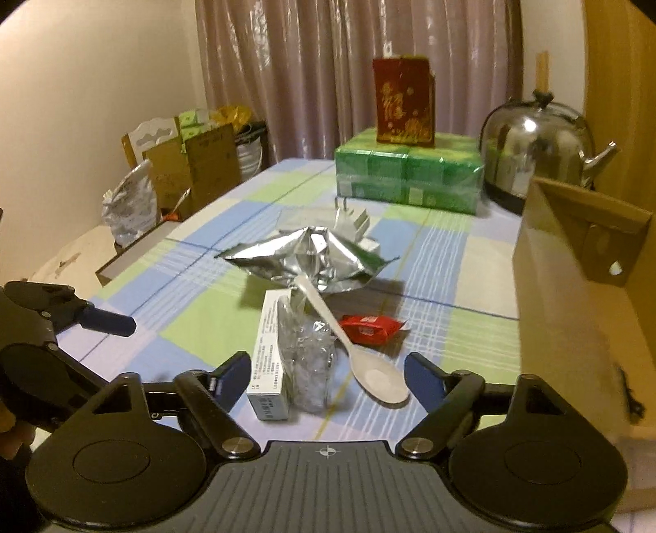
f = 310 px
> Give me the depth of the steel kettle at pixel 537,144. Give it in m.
The distance between the lens and the steel kettle at pixel 537,144 is 0.41 meters.
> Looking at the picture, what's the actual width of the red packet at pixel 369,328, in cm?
The red packet at pixel 369,328 is approximately 3 centimeters in width.
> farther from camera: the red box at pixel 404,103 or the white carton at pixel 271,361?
Between the red box at pixel 404,103 and the white carton at pixel 271,361, the one lying at greater depth is the red box.
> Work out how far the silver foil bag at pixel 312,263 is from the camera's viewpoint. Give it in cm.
The silver foil bag at pixel 312,263 lies at roughly 32 centimeters from the camera.
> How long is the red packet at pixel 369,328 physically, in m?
Physically, the red packet at pixel 369,328 is about 0.05 meters in length.
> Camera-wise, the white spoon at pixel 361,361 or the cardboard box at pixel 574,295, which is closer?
Of the white spoon at pixel 361,361 and the cardboard box at pixel 574,295, the shallower in depth is the cardboard box.
